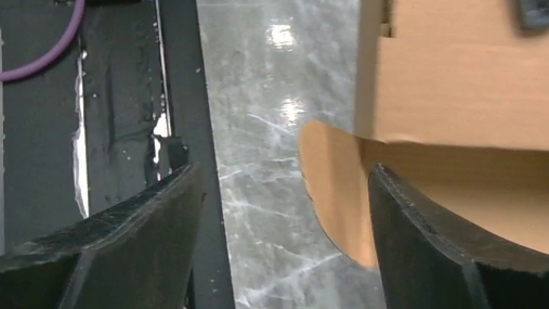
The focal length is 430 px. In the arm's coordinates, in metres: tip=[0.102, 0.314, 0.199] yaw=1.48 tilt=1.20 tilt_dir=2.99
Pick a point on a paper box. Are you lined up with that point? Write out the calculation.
Paper box: pixel (486, 38)
Spot straight below the gripper: (259, 222)
Offset right in the image ≈ 0.065 m
Offset up in the image ≈ 0.041 m
Image right, in the arm's axes = (cos(yaw), sin(yaw)) = (cos(1.48), sin(1.48)) = (0.091, 0.996)
Image up, in the arm's axes = (-sin(yaw), cos(yaw)) = (-0.996, 0.091)
Move = offset right × image right + offset up × image up = 0.065 × (0.091, 0.996) + 0.041 × (-0.996, 0.091) = (-0.035, 0.068) m
Goal = tip + move = (0.102, 0.314) + (-0.035, 0.068) = (0.067, 0.382) m
Length of the move = √((-0.035)² + 0.068²) = 0.076 m
Lined up (within 0.02 m)? 0.076 ≥ 0.02, so no
